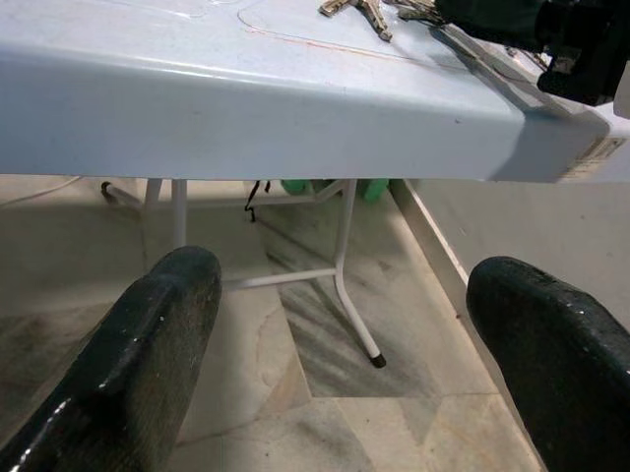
3D distance between the point at (x=222, y=442) and the point at (x=418, y=47) - 77.0 centimeters
3D distance between the point at (x=108, y=51) and the point at (x=535, y=296) - 12.7 centimeters
3D distance between the point at (x=536, y=88) and the point at (x=363, y=36) - 11.2 centimeters
